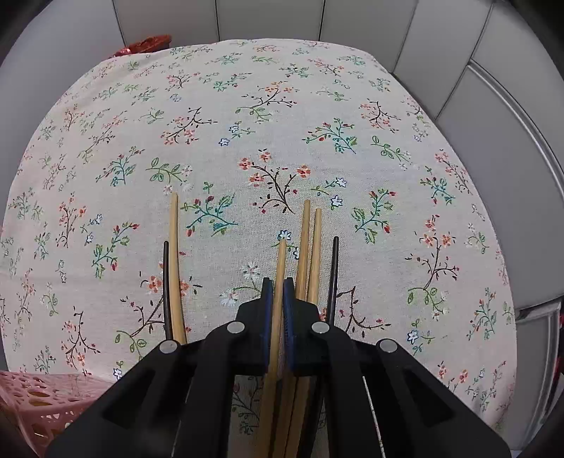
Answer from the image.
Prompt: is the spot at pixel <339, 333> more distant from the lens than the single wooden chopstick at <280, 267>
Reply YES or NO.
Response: NO

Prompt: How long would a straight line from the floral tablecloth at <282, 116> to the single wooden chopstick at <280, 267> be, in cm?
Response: about 14.0 centimeters

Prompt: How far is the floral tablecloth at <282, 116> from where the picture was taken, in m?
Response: about 0.183 meters

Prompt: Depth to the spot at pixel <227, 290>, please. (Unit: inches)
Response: about 4.9 inches

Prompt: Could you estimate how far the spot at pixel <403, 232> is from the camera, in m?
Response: about 0.142 meters

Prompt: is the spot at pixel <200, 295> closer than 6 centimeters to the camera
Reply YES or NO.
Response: NO

